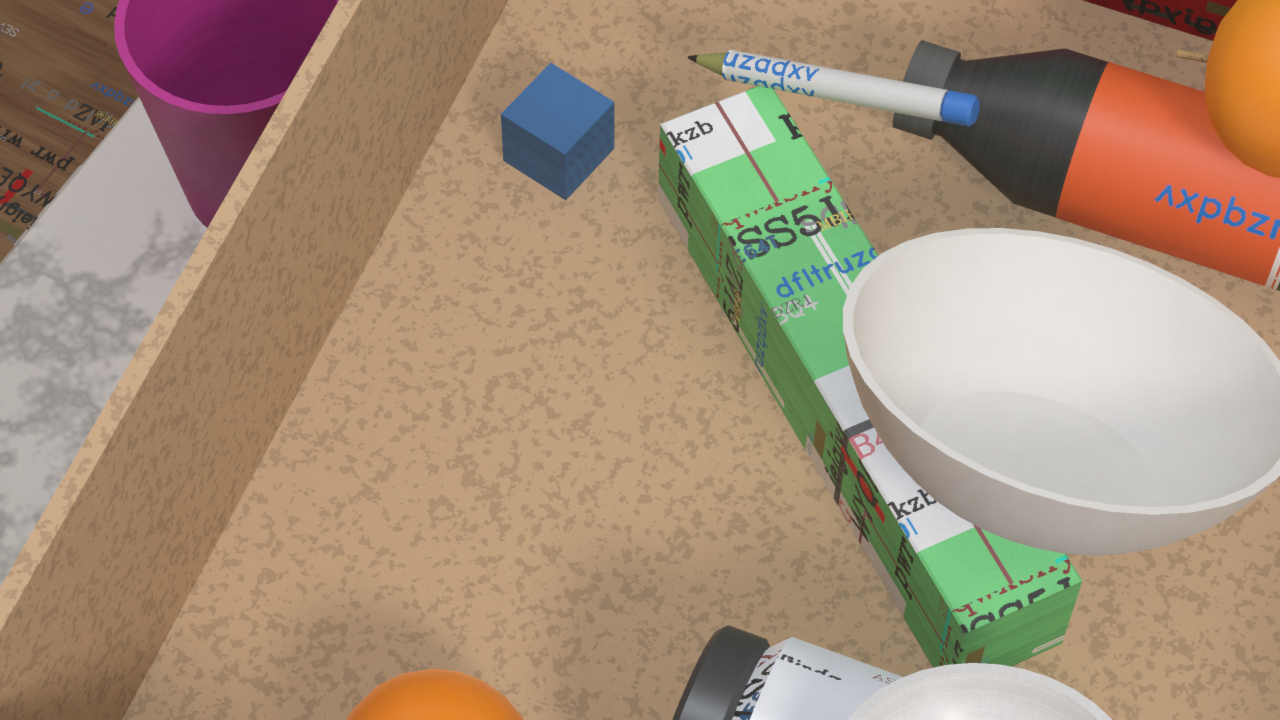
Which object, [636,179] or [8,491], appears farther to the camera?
[636,179]

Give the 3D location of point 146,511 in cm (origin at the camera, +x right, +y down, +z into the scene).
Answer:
(-13.8, 4.2, 77.8)

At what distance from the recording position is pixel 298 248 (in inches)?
32.63

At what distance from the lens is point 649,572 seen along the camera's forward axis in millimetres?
844

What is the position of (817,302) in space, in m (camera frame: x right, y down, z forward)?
(0.054, -0.017, 0.843)

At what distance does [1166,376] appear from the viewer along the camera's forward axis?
2.701 ft

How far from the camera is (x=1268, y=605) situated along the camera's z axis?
2.758 ft

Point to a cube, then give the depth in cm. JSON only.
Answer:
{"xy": [558, 131], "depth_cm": 89.6}

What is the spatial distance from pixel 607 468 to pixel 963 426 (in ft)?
0.385

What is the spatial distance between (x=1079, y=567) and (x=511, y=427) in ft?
0.593

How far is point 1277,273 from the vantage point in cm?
87.0

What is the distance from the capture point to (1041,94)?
34.43 inches

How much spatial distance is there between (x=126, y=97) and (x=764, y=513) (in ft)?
3.841

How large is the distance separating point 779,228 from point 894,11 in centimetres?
13.5

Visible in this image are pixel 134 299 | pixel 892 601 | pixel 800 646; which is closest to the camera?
pixel 800 646

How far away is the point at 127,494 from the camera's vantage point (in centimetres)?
75.8

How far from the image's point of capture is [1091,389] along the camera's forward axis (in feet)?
2.722

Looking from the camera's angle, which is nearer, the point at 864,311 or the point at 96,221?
the point at 864,311

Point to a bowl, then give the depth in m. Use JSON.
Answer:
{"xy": [1062, 389], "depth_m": 0.831}
